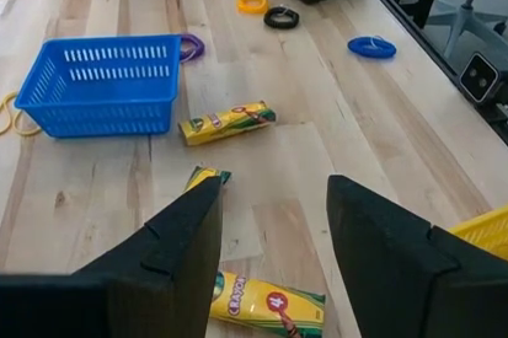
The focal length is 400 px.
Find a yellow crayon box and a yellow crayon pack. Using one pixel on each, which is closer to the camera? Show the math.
Yellow crayon box: at (247, 117), depth ≈ 40.7 cm
Yellow crayon pack: at (267, 306), depth ≈ 27.2 cm
Depths: 27.2 < 40.7
Closer: yellow crayon pack
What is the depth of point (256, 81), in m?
0.477
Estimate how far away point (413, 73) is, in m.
0.489
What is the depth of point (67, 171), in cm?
38.1
